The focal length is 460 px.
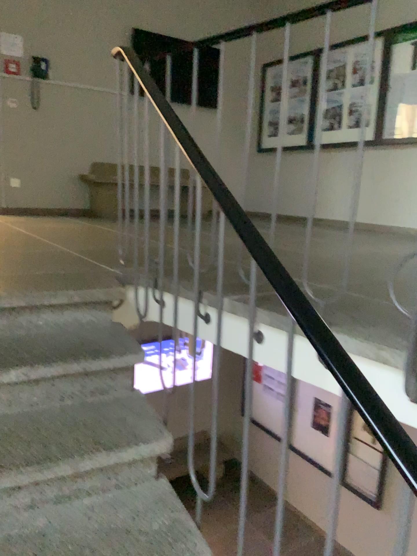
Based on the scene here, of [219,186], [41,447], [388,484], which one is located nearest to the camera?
[388,484]

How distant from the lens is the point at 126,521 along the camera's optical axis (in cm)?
126

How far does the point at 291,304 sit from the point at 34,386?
1.06 metres

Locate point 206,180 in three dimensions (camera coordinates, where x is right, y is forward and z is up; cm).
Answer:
(0, 105, 21)

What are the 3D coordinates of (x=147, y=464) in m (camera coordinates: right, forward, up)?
(-0.18, 1.43, -0.59)

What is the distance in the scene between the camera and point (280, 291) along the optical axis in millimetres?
850

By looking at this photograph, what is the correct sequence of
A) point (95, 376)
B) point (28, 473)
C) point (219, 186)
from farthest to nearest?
1. point (95, 376)
2. point (28, 473)
3. point (219, 186)

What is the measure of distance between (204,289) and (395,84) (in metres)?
3.63

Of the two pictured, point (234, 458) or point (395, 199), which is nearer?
point (234, 458)

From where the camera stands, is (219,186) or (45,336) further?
(45,336)

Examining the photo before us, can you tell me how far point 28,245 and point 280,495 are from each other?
220 centimetres

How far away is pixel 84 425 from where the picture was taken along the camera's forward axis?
1431 mm

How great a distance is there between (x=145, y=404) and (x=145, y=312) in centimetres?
51

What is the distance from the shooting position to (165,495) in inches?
53.7

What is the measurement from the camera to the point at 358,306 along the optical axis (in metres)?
1.68

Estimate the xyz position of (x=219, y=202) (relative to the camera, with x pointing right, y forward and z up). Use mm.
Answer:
(27, 1073, 162)

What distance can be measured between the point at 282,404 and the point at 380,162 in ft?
14.6

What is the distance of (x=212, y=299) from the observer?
193cm

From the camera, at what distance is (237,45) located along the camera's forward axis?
1.61m

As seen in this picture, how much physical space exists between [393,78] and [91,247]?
137 inches

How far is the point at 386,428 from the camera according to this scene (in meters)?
0.66

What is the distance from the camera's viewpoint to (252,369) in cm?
100

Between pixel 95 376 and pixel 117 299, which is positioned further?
pixel 117 299
